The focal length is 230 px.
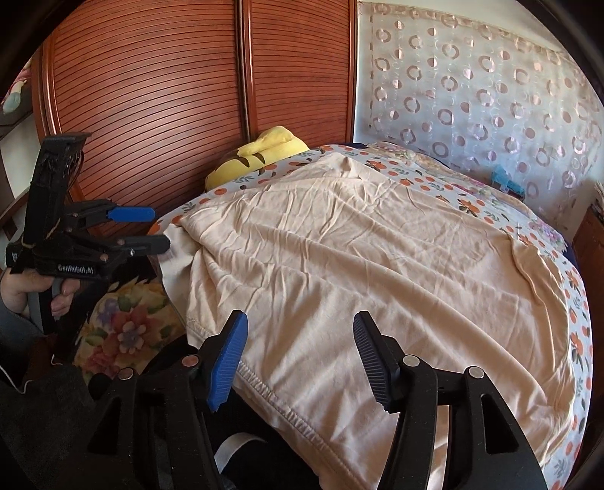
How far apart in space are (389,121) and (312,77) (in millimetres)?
1374

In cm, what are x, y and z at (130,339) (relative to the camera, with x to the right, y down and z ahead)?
(-39.9, 19.0, 42.9)

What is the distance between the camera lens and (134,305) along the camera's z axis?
0.499 meters

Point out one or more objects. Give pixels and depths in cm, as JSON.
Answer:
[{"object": "slatted wood doors", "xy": [159, 94], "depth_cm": 46.7}]

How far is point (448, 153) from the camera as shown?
1.614 meters

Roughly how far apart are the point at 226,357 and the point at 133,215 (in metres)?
0.196

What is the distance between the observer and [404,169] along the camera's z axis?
446mm

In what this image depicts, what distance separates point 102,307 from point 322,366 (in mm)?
658

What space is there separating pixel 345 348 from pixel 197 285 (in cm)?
14.0

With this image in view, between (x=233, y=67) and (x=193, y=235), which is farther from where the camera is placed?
(x=233, y=67)

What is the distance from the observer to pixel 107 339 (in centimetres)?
41.8

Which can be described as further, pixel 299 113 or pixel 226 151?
pixel 299 113

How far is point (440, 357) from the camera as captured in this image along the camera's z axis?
0.161 metres

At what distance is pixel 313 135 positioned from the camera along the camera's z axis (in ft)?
3.383

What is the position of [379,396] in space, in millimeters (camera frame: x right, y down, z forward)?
(30, 51, 73)

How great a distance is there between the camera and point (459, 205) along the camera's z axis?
35.2 centimetres

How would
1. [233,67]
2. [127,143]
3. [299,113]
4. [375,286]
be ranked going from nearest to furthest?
[375,286] → [127,143] → [233,67] → [299,113]

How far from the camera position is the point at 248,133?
0.776m
